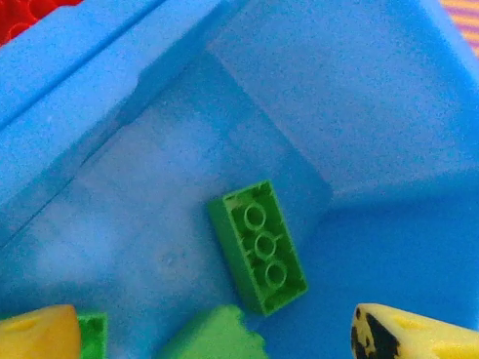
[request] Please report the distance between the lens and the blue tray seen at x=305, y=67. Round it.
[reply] About 0.19 m
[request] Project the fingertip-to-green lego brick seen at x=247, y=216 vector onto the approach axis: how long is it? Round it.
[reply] About 0.11 m
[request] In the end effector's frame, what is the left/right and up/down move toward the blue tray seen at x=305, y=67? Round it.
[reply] 0.05 m right / 0.04 m up
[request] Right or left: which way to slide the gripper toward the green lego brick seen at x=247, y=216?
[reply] Right
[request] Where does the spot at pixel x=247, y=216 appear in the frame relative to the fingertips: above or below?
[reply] Above
